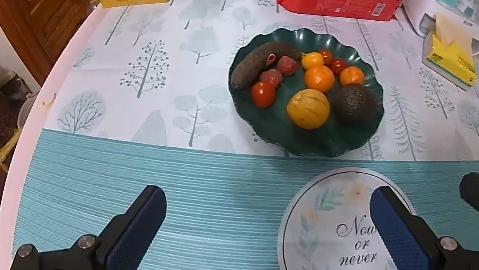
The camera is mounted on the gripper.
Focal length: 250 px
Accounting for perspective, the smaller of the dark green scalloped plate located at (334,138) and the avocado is the avocado.
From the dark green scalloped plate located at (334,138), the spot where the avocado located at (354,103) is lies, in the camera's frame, 2.4 cm to the right, 4.8 cm up and 1.9 cm back.
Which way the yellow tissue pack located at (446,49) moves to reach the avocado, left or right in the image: left.
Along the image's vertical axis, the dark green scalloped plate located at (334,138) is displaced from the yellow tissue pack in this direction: down.
